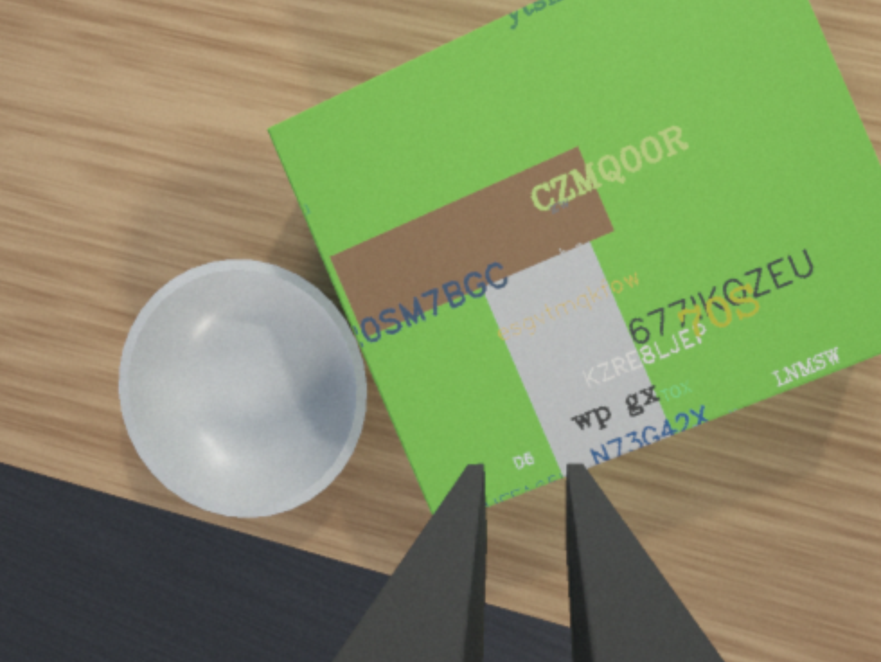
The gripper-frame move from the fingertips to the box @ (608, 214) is 0.8 inches to the right, 0.4 inches up and 3.5 inches forward.
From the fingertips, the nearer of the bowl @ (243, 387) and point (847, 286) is point (847, 286).
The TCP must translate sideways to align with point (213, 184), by 3.9 inches to the left.
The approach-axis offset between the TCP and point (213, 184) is 5.7 inches.
